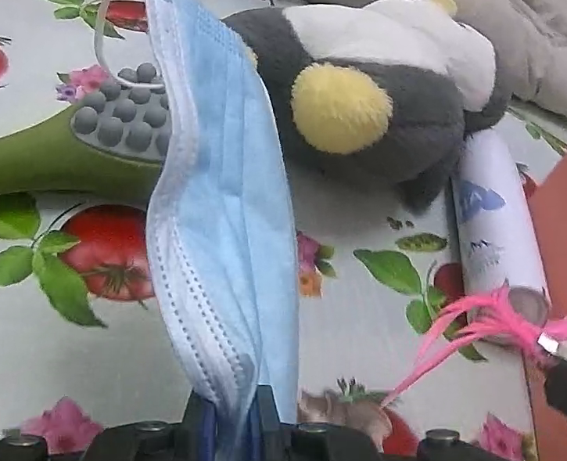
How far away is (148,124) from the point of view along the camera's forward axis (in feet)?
1.050

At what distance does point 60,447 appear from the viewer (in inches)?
8.89

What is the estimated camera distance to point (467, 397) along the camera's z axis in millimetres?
345

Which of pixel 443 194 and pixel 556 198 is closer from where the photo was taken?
pixel 556 198

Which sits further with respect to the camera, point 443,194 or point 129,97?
point 443,194

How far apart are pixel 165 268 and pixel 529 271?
1.000 ft

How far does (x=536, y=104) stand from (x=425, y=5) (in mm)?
367

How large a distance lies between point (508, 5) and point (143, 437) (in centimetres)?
74.9

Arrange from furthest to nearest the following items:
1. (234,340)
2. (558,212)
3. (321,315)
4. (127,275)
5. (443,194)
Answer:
1. (443,194)
2. (558,212)
3. (321,315)
4. (127,275)
5. (234,340)

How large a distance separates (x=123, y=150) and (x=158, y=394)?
13.4 centimetres

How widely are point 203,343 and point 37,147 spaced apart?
221 millimetres

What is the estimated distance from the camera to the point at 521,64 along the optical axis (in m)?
0.680

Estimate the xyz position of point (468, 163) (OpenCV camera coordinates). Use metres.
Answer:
(0.154, -0.056, 0.471)

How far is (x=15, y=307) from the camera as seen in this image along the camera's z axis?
26.3cm

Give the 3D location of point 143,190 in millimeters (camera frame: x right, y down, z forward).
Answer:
(-79, -23, 324)

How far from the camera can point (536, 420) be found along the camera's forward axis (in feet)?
1.146

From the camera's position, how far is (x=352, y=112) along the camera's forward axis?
12.24 inches

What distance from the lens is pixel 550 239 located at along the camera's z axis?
419mm

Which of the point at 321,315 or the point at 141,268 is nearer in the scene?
the point at 141,268

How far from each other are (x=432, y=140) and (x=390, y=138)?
0.038m

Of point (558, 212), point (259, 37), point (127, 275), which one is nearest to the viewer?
point (127, 275)

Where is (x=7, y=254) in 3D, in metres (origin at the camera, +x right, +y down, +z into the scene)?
(-0.143, 0.011, 0.281)

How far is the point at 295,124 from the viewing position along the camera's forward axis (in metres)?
0.334
